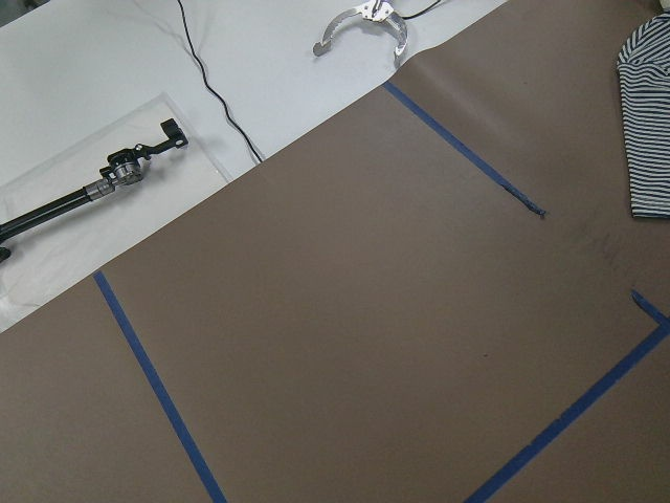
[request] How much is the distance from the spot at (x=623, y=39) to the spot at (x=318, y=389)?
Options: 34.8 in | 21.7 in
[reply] 21.7 in
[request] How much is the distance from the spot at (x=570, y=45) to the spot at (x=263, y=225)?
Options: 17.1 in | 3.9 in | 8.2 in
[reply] 17.1 in
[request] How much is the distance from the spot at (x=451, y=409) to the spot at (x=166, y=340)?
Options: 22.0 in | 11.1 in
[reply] 11.1 in
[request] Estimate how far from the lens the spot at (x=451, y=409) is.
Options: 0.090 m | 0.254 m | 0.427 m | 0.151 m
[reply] 0.427 m
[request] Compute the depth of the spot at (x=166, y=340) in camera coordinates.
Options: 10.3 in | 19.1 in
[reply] 19.1 in
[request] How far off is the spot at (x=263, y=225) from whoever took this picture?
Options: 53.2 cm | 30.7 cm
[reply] 53.2 cm
